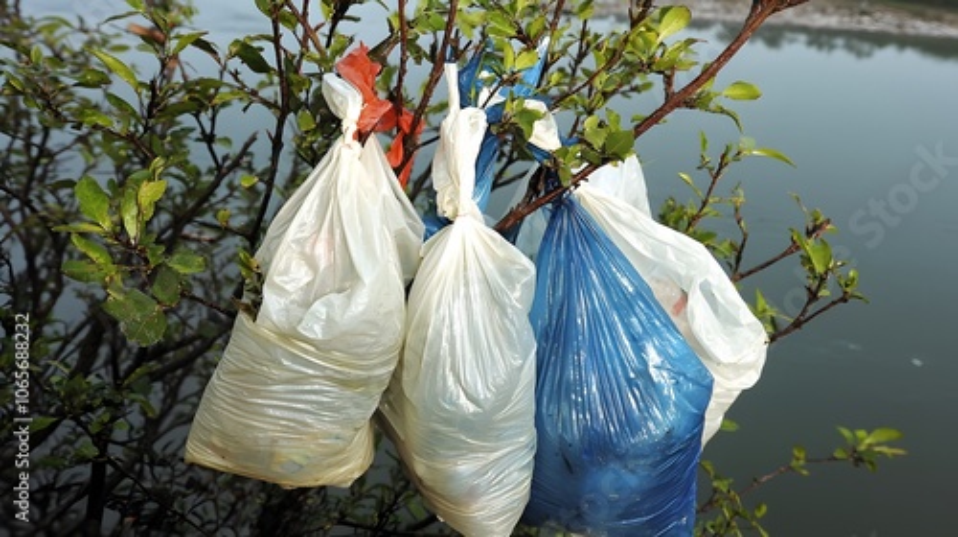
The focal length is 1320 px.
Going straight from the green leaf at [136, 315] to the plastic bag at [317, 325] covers 15.8 cm.
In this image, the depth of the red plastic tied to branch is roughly 112.6 cm.
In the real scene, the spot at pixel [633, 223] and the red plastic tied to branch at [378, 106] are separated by 28.9 cm, point to point.
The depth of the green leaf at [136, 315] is 109.4 cm.
